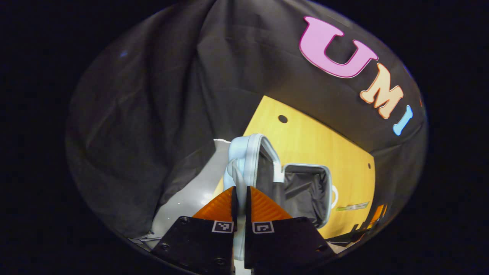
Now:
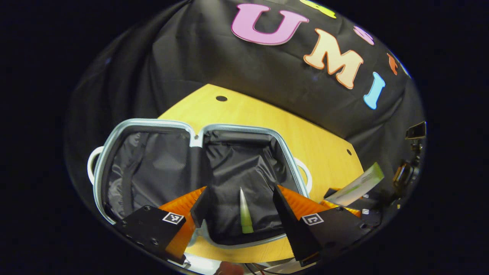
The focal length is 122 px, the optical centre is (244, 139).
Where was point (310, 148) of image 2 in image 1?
[343, 167]
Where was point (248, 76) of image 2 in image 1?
[307, 98]
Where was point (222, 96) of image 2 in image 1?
[282, 115]
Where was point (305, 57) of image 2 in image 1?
[362, 93]
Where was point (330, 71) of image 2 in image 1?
[376, 105]
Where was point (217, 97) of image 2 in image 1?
[279, 118]
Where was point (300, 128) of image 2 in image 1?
[339, 147]
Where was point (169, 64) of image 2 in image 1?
[222, 72]
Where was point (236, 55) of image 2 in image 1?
[301, 77]
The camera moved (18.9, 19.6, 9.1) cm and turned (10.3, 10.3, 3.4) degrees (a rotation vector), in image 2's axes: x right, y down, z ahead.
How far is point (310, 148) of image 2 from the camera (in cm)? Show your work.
Same point in image 1: (343, 167)
Lens distortion: too large to triangulate
Depth by eye ≈ 46.5 cm
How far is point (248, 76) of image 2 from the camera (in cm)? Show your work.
Same point in image 1: (307, 98)
Lens distortion: too large to triangulate
Depth by eye ≈ 52.1 cm
